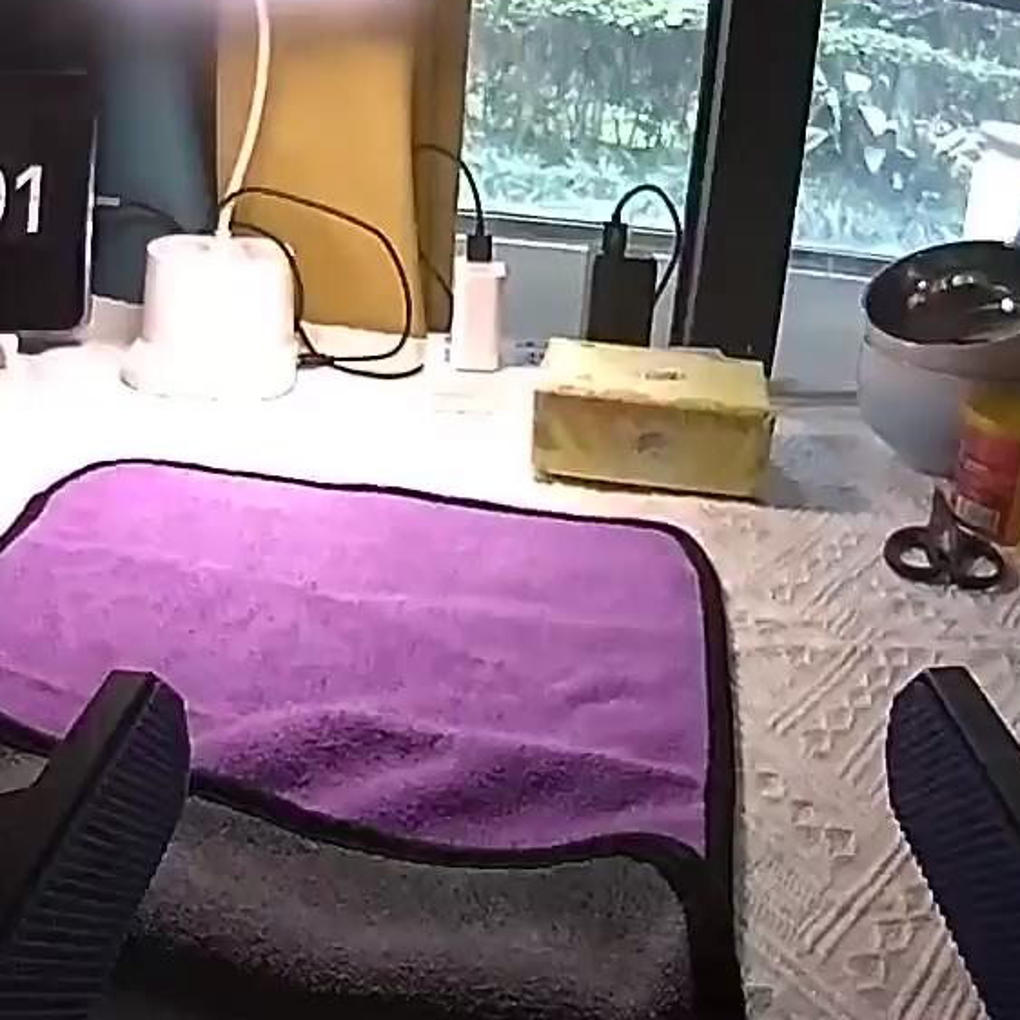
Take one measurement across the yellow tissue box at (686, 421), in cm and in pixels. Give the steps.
Real span ≈ 12.1 cm
Endpoints: (532, 406), (772, 430)
Span in pixels = √((772 − 532)² + (430 − 406)²) = 241 px
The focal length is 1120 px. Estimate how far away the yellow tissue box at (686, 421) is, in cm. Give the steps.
Distance from the camera = focal length × real span ÷ span in pixels = 1120 × 12.1 ÷ 241 = 56.2 cm
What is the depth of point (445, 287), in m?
0.73
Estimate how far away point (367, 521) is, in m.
0.50
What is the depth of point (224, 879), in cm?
26.1
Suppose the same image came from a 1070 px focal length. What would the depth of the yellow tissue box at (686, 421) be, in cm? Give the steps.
Distance from the camera = focal length × real span ÷ span in pixels = 1070 × 12.1 ÷ 241 = 53.7 cm
